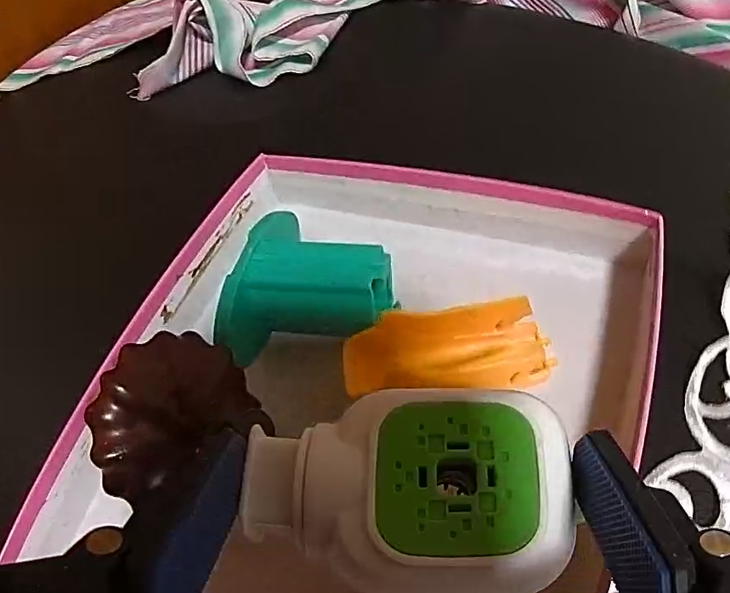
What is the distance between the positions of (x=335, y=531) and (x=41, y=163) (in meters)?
0.41

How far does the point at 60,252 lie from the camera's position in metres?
0.29

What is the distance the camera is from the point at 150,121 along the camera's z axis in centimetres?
35.2

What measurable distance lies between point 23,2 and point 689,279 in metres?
0.85

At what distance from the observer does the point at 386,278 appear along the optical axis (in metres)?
0.18

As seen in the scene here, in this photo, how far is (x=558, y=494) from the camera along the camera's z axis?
0.10 meters

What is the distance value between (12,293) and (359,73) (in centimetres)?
26.9

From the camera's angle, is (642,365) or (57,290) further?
(57,290)

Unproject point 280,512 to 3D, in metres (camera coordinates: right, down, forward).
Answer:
(-0.019, 0.048, 0.108)

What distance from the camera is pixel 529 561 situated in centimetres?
9.4

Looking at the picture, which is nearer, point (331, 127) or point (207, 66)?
point (331, 127)

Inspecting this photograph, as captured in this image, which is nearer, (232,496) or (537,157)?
(232,496)

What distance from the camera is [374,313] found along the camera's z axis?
0.584 feet

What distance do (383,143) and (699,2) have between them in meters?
0.37

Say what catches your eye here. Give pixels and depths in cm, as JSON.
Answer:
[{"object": "black bench", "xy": [414, 83], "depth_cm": 30.4}]

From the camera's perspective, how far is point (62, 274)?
27.5cm

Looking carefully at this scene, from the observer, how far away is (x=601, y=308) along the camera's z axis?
18.6cm

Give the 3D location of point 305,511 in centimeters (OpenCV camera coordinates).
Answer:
(-1.3, 4.6, 10.5)
